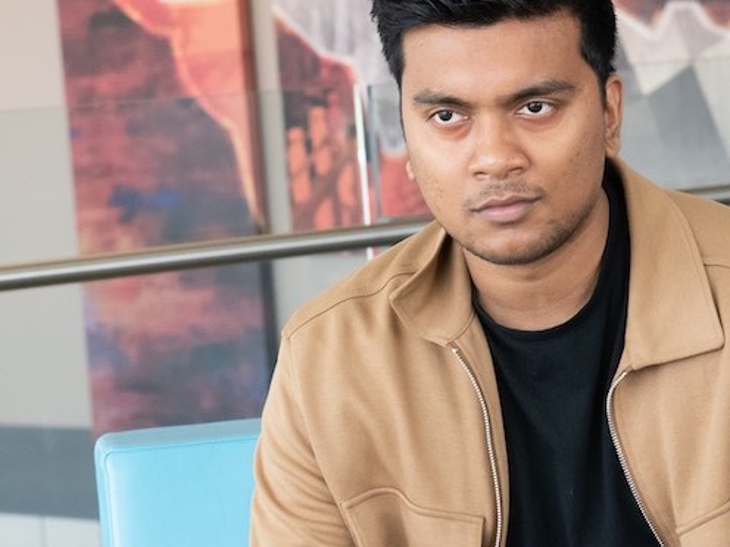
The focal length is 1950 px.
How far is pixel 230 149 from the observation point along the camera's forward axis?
355 cm

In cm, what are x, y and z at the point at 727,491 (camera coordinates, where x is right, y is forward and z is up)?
(31, 167, -19)

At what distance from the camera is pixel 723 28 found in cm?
544

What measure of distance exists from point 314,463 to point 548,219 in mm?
309

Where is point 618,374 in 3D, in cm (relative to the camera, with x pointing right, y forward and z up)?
(22, 171, -9)

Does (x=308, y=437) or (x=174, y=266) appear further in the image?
(x=174, y=266)

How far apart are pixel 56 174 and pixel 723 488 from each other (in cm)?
206

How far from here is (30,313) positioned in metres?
3.66

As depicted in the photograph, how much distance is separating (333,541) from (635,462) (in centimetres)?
28

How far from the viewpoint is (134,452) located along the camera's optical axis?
6.62 feet

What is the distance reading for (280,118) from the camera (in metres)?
3.57

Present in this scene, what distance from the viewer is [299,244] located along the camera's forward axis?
320 centimetres

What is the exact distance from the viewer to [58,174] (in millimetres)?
3510

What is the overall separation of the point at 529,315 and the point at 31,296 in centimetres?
194

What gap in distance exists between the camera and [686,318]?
1.70 metres

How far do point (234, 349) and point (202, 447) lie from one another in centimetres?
164

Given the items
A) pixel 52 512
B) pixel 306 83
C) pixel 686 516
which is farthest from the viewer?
pixel 306 83

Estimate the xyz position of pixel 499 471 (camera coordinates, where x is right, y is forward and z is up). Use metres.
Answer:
(0.12, 1.73, -0.17)

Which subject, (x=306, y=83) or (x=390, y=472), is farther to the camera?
(x=306, y=83)

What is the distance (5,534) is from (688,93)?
5.75ft

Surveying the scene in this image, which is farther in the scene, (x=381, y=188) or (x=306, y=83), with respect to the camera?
(x=306, y=83)

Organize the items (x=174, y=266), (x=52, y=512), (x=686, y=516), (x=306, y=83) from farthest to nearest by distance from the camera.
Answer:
(x=306, y=83) > (x=52, y=512) > (x=174, y=266) > (x=686, y=516)

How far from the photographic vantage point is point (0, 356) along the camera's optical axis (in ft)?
12.3
